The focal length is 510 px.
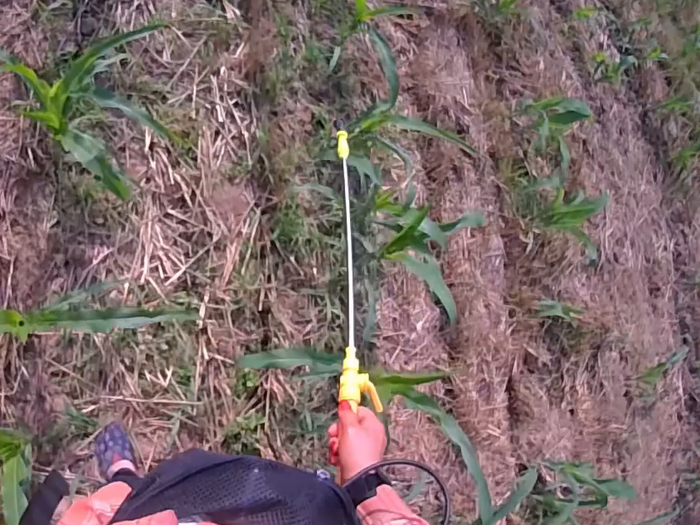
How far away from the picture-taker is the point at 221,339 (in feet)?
3.911

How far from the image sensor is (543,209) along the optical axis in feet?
6.238

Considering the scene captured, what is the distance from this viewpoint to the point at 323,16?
1.706 metres

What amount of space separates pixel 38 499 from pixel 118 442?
0.654 m

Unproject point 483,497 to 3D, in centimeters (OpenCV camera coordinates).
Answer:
(29.5, 45.1, 93.0)

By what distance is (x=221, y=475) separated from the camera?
36.6 cm

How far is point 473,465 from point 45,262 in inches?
43.48

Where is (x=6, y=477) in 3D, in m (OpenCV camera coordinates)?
(-0.594, 0.389, 0.697)

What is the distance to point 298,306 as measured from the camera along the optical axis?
133.7 centimetres

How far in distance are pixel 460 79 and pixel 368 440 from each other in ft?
5.290

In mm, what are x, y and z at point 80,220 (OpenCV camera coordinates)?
(-676, -118, 1166)

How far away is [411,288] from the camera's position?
60.12 inches

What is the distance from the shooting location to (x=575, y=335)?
1.885m

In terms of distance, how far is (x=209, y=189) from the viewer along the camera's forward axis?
1309 millimetres

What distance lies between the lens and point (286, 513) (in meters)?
0.353
